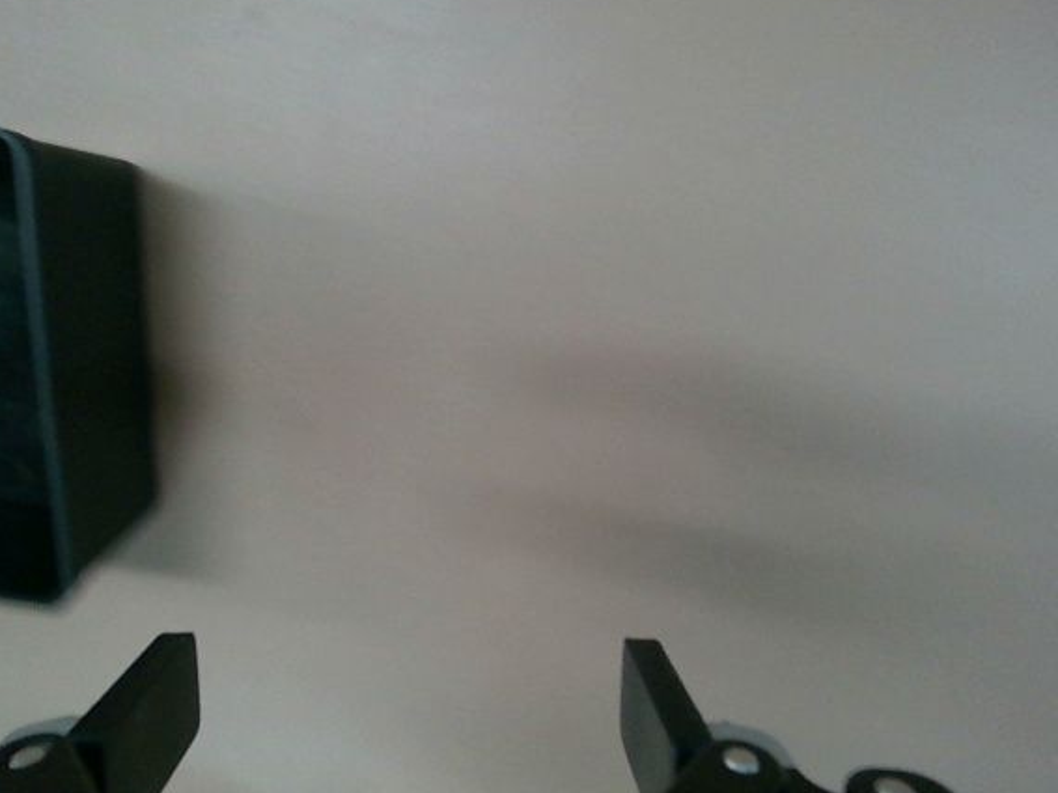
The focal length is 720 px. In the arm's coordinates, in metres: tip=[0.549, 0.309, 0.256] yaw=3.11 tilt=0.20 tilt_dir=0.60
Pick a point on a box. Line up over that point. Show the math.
Box: at (10, 456)
Going straight down, the gripper lands at: (514, 395)
Gap right in the image ≈ -0.325 m
Gap up in the image ≈ -0.048 m
Image right, in the arm's axes = (cos(yaw), sin(yaw)) = (cos(3.11), sin(3.11)) = (-1.000, 0.032)
Image up, in the arm's axes = (-sin(yaw), cos(yaw)) = (-0.032, -1.000)
Move = gap right × image right + gap up × image up = -0.325 × (-1.000, 0.032) + (-0.048) × (-0.032, -1.000) = (0.327, 0.038) m
Goal = tip + move = (0.549, 0.309) + (0.327, 0.038) = (0.876, 0.347) m
Length of the move = √(0.327² + 0.038²) = 0.329 m
Lined up already (within 0.02 m)? 0.329 ≥ 0.02, so no
